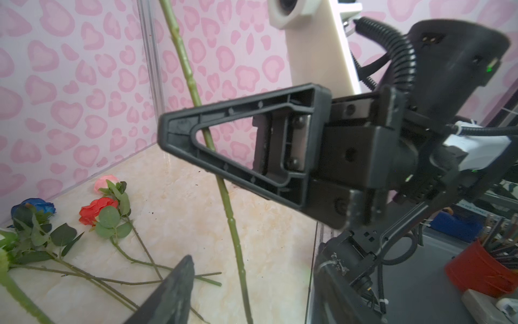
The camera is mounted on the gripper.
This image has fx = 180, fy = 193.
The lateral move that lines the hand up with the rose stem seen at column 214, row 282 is 0.077 meters left.
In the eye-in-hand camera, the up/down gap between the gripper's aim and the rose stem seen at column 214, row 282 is 0.305 meters down.
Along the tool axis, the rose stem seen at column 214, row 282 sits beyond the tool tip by 0.180 meters.
